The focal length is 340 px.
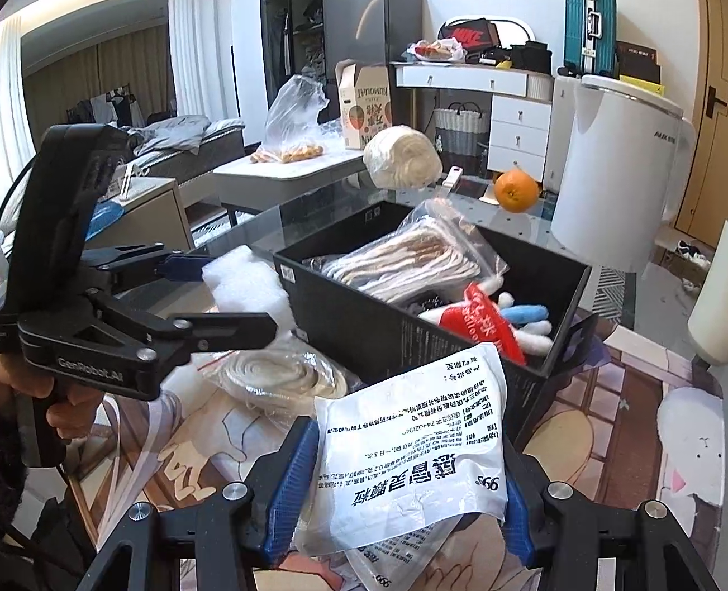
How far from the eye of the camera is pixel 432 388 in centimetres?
11.0

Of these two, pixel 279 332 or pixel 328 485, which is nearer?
pixel 328 485

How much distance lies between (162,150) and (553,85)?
2110 millimetres

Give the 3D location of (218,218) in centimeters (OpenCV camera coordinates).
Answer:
(-80.6, -44.0, 174.8)

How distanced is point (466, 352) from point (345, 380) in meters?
0.11

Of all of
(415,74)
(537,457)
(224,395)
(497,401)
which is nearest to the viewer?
(497,401)

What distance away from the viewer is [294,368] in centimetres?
20.8

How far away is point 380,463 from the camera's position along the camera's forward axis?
9.7cm

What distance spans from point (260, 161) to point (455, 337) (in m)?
1.29

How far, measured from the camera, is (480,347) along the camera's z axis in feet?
0.37

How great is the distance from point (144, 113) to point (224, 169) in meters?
3.64

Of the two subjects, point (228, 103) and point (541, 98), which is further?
point (228, 103)

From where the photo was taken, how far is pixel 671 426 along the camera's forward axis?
0.518ft

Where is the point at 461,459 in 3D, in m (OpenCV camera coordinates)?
(0.027, 0.046, 0.085)

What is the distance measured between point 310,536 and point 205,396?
164mm

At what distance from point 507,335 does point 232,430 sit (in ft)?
0.58

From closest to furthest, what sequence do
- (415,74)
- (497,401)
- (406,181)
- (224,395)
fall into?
(497,401) < (224,395) < (406,181) < (415,74)

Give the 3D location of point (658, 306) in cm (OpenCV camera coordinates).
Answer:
(32.1, -0.1, 27.4)

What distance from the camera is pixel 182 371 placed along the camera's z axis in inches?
9.45

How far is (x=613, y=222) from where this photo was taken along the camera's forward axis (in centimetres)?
31.2

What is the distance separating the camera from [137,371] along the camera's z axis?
10.2 cm

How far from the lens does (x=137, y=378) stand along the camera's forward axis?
0.10 m

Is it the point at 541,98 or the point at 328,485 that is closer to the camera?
the point at 328,485
